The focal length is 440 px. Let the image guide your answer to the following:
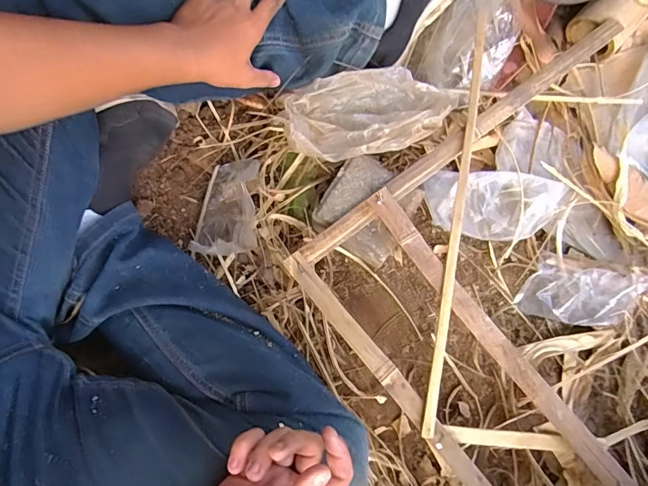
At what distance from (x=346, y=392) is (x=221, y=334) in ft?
0.52

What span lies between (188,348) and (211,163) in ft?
0.88

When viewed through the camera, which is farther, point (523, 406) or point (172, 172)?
point (172, 172)

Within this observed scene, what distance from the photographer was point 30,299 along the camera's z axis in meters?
0.43

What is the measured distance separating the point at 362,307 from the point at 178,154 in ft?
1.03

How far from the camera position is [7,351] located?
0.39m

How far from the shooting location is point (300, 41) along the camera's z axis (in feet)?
1.68

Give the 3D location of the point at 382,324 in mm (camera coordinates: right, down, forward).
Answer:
(70, 98, 521)

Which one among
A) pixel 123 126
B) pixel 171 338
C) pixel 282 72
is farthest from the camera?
pixel 282 72

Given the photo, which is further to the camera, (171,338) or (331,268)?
(331,268)

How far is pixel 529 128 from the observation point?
0.57 meters

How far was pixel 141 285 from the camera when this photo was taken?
0.47 m

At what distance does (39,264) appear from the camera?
43.3 cm

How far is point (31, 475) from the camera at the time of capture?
350mm

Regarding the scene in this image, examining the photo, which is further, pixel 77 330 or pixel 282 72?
pixel 282 72

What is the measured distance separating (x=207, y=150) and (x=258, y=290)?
0.20m

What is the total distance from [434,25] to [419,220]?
0.28m

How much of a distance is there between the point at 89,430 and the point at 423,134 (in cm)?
44.4

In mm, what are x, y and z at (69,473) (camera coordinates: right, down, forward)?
(-203, 184, 349)

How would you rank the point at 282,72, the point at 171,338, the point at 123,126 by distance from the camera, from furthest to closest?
the point at 282,72 > the point at 123,126 > the point at 171,338

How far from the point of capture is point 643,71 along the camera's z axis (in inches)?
23.81

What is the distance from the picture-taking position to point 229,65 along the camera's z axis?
45.8cm

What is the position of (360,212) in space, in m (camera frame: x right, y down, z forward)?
(0.041, -0.034, 0.489)
